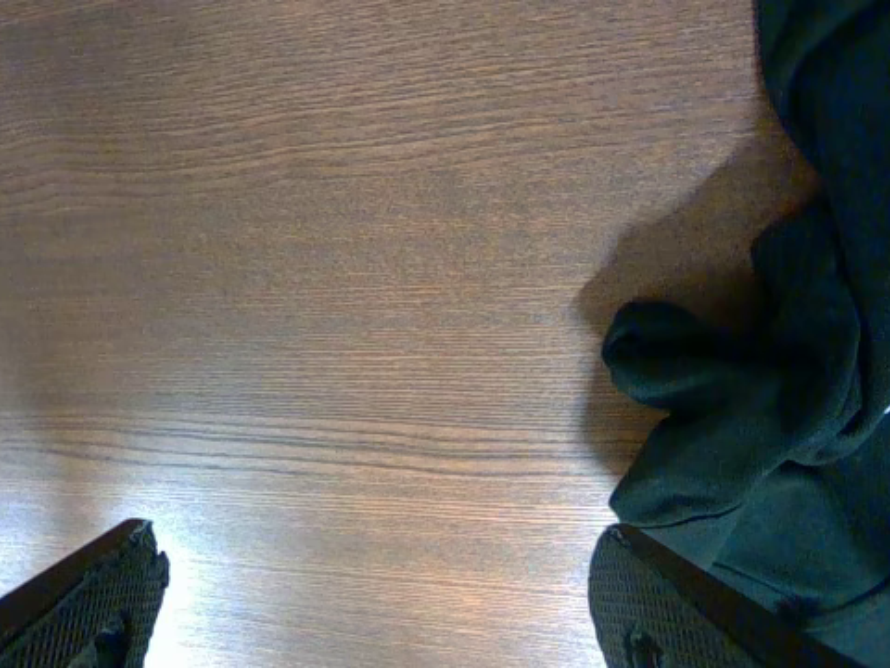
Q1. Is the gripper going to be short of the dark cloth at (798, 481) even after moving 6 cm in the direction it points? Answer yes or no.
A1. Yes

Q2. Work out how far left or right the dark cloth at (798, 481) is from the claw.
A2. 19.0 cm right

